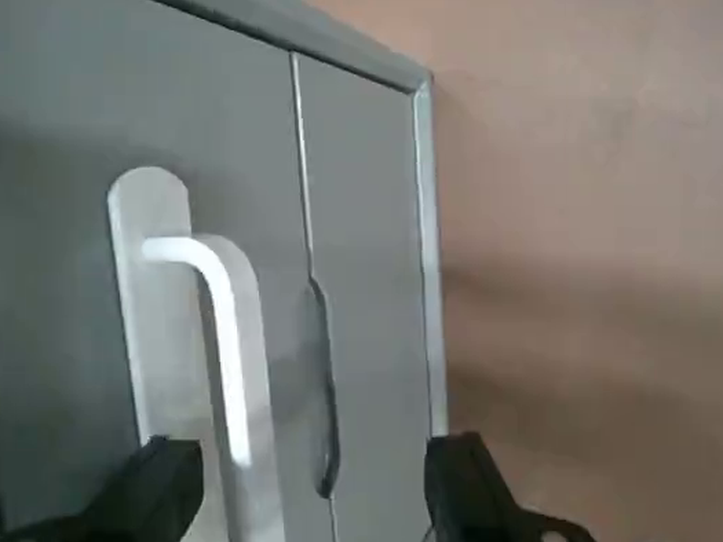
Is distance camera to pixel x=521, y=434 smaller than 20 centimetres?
no
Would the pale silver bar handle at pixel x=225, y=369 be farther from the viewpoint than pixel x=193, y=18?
no
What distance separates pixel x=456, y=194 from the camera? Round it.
Roughly 38 centimetres from the viewpoint.
